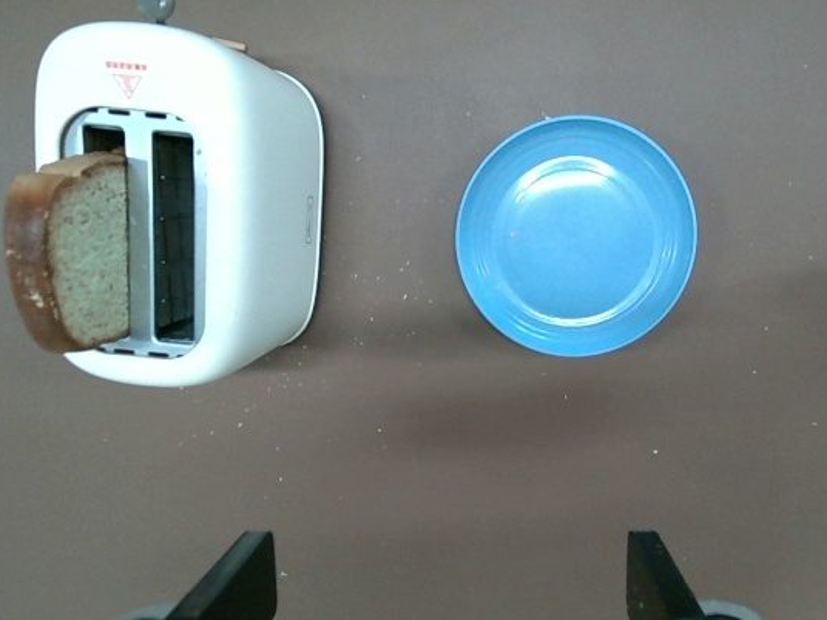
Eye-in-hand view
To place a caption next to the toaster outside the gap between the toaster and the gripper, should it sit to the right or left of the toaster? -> left
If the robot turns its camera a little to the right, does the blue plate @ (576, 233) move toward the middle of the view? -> yes
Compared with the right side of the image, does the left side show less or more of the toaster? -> more
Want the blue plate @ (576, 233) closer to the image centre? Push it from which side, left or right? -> right
